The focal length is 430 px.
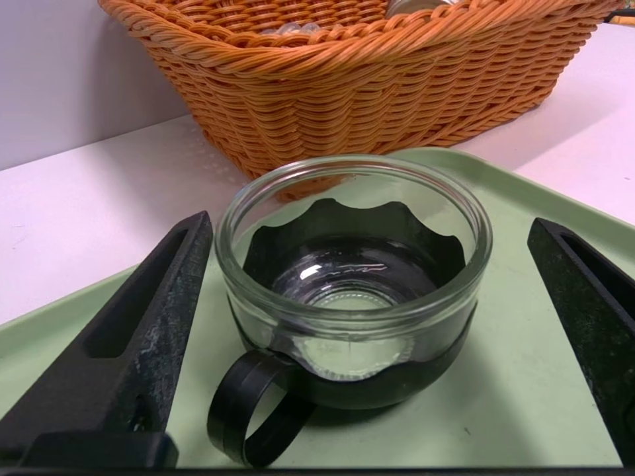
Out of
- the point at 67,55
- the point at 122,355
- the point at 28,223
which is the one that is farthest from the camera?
the point at 67,55

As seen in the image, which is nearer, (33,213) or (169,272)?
(169,272)

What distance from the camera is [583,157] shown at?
0.900ft

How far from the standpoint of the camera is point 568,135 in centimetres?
29.6

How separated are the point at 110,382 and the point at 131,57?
0.312m

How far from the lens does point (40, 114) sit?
0.298 meters

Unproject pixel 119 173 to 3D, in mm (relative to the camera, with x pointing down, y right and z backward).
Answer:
(-44, -133, -292)

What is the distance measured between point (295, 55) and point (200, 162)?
14.3 cm

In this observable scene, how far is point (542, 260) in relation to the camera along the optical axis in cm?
11.2

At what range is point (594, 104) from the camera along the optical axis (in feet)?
1.090

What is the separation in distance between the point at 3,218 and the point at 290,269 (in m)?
0.193

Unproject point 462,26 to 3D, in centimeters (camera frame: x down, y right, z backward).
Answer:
(-10.5, 7.2, -20.7)

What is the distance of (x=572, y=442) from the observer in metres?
0.129

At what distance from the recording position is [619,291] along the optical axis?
0.087 m

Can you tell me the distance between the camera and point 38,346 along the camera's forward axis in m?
0.163

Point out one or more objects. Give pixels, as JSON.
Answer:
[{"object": "cup", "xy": [350, 291]}]

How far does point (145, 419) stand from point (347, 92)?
0.167 meters

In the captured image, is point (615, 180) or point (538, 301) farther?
point (615, 180)
